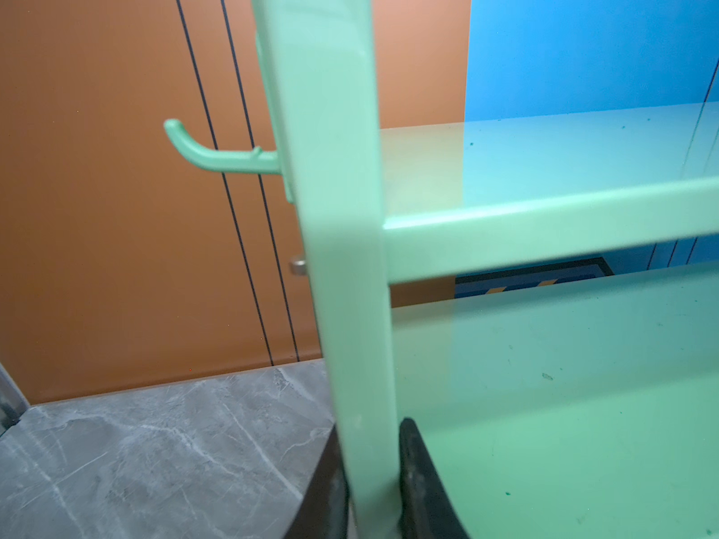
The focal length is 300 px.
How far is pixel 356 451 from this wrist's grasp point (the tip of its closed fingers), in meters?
0.036

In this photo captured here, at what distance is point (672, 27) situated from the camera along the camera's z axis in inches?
12.53

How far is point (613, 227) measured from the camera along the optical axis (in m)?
0.061

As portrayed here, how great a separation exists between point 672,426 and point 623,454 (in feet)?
0.145

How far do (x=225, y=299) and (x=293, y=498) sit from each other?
0.231 meters

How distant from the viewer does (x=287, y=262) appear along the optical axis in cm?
39.2

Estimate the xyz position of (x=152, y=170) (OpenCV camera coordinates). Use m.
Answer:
(-0.218, -0.099, 0.333)

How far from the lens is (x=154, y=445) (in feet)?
1.126

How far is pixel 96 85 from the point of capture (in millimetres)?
296

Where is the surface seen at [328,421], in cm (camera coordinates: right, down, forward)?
(-3.4, 15.9, 34.5)

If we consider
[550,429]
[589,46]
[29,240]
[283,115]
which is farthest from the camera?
[29,240]

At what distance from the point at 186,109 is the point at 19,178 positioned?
0.184 meters

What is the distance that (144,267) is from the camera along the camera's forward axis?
1.238 ft

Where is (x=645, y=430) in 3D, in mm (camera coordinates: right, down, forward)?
(180, 95, 181)

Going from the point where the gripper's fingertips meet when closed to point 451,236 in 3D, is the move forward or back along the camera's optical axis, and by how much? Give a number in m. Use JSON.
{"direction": "back", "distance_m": 0.039}

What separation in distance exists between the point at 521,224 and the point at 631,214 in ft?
0.086

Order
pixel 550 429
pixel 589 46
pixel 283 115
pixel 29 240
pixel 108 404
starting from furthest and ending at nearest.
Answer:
pixel 108 404 > pixel 29 240 > pixel 589 46 > pixel 550 429 > pixel 283 115

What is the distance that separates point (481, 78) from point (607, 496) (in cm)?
35.3

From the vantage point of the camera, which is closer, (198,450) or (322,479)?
(322,479)

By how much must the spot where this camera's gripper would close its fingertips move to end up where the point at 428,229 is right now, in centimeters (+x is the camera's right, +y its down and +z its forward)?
(0.8, -5.6, -4.0)

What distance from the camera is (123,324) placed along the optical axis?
16.02 inches

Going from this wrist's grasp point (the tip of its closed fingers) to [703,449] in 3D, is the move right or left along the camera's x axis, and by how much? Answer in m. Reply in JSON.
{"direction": "right", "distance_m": 0.199}

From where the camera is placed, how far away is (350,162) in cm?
4.6

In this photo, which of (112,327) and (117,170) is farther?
(112,327)

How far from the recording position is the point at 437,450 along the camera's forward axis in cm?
18.3

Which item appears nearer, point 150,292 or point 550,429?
point 550,429

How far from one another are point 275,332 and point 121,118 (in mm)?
281
